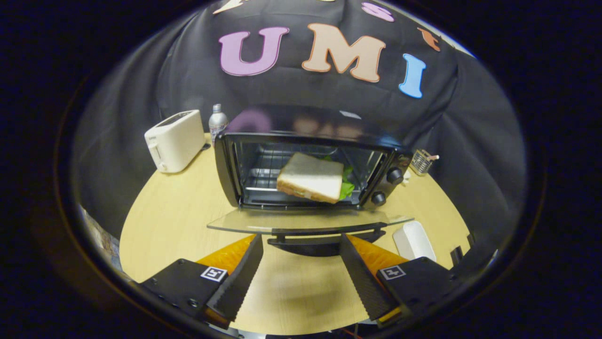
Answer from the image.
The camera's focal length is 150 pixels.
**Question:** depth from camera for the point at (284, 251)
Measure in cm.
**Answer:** 24.7 cm

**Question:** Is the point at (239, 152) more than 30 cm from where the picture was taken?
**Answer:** no

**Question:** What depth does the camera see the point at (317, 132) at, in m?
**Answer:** 0.226 m

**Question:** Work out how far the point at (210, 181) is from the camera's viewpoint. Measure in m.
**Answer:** 0.364 m

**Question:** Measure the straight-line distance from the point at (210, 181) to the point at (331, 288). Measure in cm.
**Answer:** 40.1 cm

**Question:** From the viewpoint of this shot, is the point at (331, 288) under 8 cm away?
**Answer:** no

